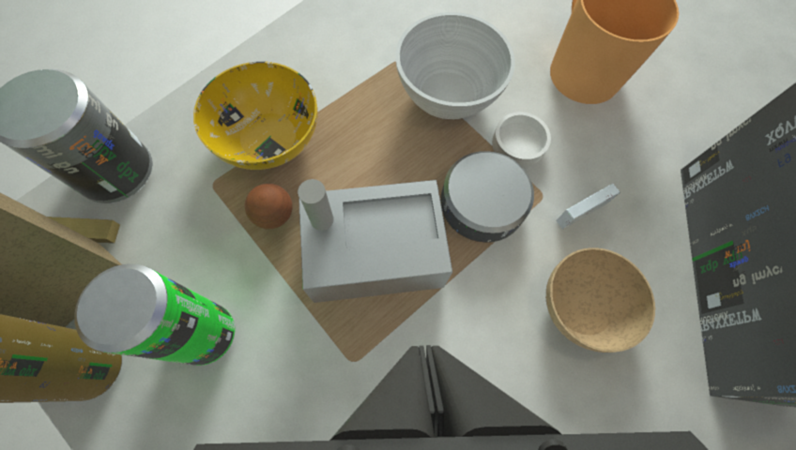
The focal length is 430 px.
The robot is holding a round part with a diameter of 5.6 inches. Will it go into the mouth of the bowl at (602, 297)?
No.
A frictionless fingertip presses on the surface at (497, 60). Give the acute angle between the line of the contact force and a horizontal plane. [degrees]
20
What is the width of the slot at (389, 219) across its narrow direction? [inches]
1.7
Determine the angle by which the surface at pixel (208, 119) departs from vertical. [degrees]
24
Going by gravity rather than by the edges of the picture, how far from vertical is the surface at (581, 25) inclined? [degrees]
2
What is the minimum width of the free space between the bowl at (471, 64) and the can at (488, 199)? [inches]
1.5
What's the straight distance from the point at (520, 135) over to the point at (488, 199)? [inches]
4.2
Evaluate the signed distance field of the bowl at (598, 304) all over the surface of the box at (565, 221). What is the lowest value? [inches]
1.3
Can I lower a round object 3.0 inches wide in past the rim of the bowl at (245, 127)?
Yes.
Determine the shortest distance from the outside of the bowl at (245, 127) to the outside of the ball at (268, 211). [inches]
0.6
